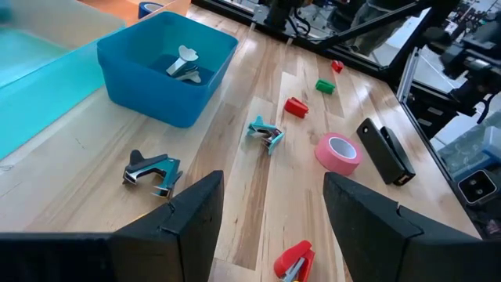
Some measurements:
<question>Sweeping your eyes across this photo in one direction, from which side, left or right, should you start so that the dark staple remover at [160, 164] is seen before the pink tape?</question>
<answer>Left.</answer>
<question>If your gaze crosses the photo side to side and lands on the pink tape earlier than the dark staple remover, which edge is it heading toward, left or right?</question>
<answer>Left.</answer>
